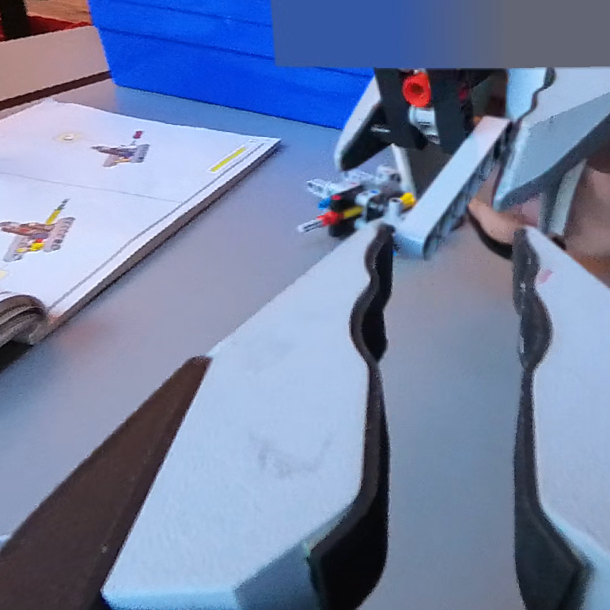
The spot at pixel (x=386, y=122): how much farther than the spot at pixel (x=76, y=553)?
0.110m
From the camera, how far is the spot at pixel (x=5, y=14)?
2.355m
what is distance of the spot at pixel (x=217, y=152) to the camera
0.492m
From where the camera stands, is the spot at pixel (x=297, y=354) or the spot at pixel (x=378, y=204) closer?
The spot at pixel (x=297, y=354)
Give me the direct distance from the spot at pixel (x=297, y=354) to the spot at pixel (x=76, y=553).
0.037m
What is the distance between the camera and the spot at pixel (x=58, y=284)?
0.339m
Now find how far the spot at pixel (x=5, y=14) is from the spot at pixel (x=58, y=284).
2.372m
